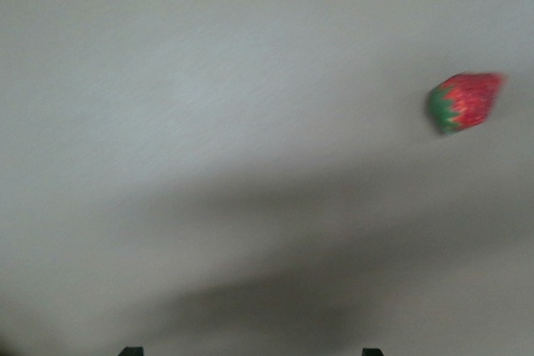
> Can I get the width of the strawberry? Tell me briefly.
Maybe 1.6 inches.
